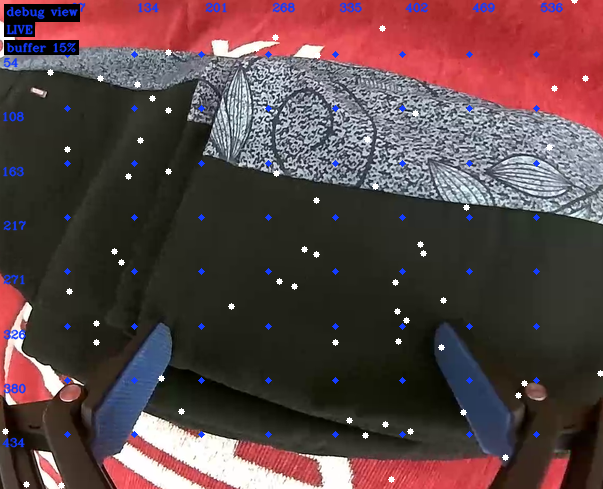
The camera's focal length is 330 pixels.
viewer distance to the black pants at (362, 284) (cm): 10.9
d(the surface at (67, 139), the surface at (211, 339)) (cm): 18.4
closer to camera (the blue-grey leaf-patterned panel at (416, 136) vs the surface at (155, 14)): blue-grey leaf-patterned panel at (416, 136)
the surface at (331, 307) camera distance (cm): 10.8
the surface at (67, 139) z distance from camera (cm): 17.8
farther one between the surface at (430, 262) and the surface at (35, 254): surface at (35, 254)
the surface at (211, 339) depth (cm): 10.9
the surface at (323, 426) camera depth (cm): 10.3
